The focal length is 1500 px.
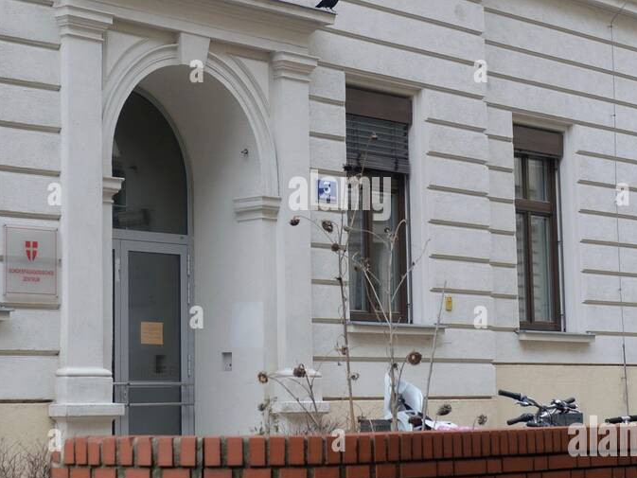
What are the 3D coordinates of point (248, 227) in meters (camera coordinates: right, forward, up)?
(-0.72, 15.35, 0.12)

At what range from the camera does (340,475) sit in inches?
268

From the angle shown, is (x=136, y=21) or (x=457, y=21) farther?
(x=457, y=21)

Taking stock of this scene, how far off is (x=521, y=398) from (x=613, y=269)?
24.4ft

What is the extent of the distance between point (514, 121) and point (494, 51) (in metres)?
0.94

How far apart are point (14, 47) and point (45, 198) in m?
1.33

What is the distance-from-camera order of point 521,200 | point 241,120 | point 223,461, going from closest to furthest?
1. point 223,461
2. point 241,120
3. point 521,200

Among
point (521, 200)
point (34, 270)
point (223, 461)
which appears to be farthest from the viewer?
point (521, 200)

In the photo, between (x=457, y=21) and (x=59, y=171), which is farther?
(x=457, y=21)

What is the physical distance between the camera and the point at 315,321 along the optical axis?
50.8 ft

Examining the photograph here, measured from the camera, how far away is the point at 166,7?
1428 centimetres

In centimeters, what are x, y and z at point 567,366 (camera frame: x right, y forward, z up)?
(315, 1893, -162)

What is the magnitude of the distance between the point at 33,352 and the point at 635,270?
33.1 feet

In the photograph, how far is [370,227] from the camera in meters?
16.6

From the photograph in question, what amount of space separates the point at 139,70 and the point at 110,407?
10.6 ft

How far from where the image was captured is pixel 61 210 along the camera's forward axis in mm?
13190

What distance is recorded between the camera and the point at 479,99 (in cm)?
1787

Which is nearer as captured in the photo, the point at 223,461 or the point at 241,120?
the point at 223,461

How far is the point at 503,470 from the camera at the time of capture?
7683 millimetres

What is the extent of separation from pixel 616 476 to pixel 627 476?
4.3 inches

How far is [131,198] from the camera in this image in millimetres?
15498

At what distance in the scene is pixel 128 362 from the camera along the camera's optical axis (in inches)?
598

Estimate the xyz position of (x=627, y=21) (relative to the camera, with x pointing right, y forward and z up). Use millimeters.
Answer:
(4283, 20754, 3022)
